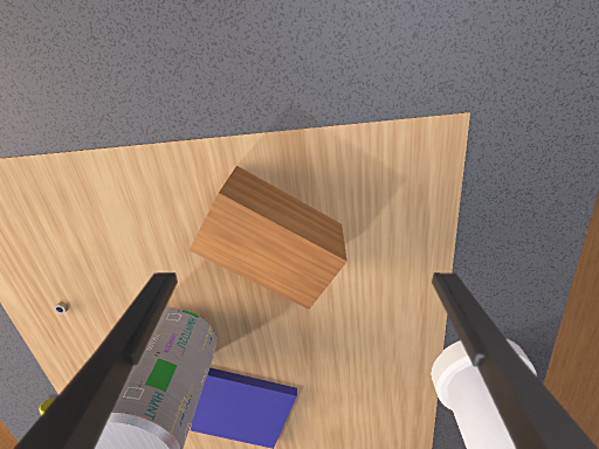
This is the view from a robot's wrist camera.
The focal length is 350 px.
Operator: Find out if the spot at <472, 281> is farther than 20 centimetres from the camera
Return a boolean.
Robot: true
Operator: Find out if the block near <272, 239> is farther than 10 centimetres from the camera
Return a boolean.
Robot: true
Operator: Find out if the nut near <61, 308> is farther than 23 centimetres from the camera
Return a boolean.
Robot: true
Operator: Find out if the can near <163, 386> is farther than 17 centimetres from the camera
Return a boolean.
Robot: true
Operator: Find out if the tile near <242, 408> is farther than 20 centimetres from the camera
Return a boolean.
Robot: true
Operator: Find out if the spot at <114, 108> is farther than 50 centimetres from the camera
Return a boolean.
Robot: false
